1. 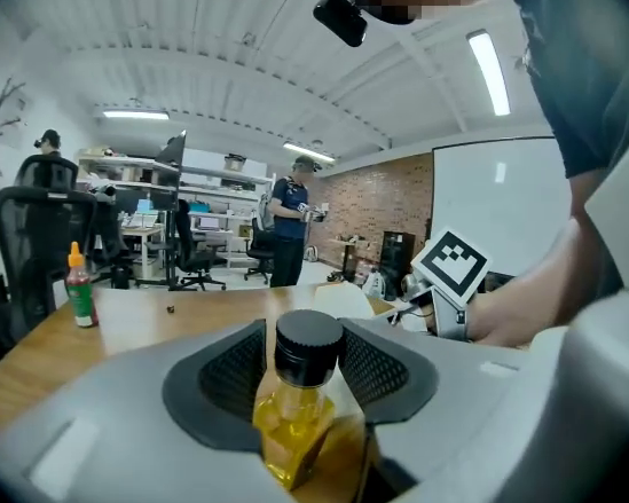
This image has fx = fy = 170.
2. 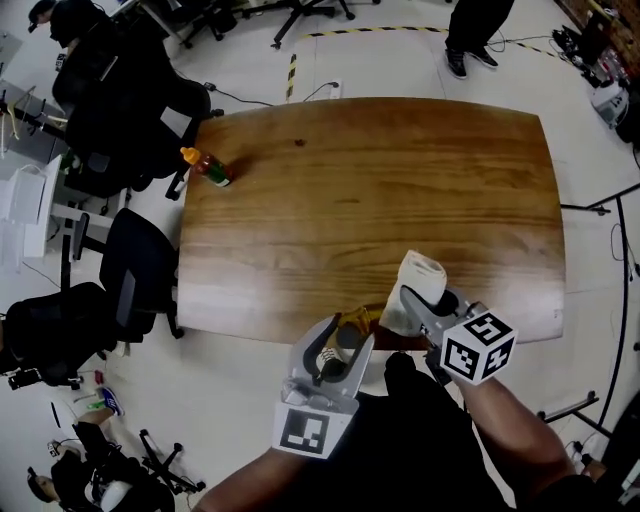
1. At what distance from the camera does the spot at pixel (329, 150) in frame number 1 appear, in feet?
~13 ft.
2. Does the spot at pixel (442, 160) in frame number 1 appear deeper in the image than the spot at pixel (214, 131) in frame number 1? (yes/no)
No.
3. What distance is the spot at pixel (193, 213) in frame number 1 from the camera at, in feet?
~8 ft.
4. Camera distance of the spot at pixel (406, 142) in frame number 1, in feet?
~9 ft.
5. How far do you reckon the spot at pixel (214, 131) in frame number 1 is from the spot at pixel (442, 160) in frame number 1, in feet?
~12 ft.
